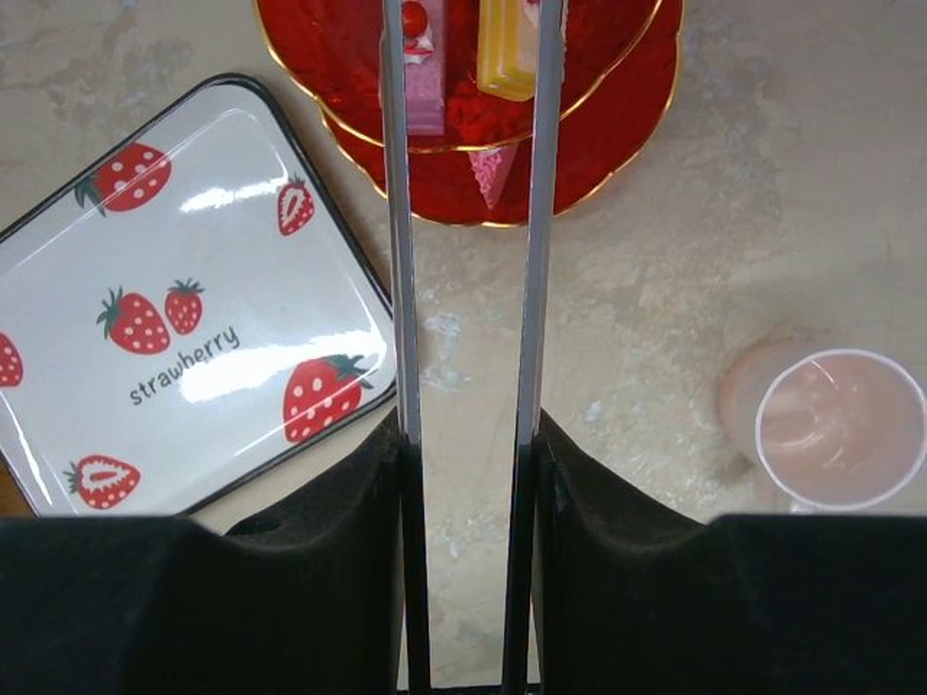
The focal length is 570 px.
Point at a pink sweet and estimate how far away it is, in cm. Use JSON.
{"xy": [490, 165], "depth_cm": 35.8}
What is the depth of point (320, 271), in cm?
42.1
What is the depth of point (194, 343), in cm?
44.3
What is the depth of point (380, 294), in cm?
40.3
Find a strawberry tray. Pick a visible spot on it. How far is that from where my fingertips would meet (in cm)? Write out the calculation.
Where the fingertips would meet: pixel (468, 415), depth ≈ 15.0 cm
Strawberry tray: pixel (197, 325), depth ≈ 44.1 cm
Forward = object depth - fingertip depth = 44.1 - 15.0 = 29.1 cm
Right of the fingertips ≈ -21.3 cm
Down from the fingertips ≈ -3.9 cm
Straight-line distance = √(forward² + right² + down²) = √(29.1² + (-21.3)² + (-3.9)²) = 36.3 cm
